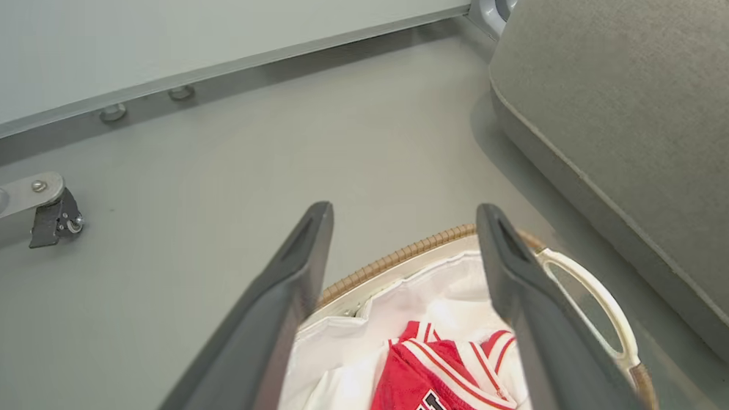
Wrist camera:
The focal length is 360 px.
the spot at pixel (382,223) vs the spot at pixel (576,126) nearer camera	spot at pixel (576,126)
distance camera to the spot at pixel (668,227) (cm)	34.2
the spot at pixel (567,234) distance from the spot at pixel (673,105) (cm)	24.5
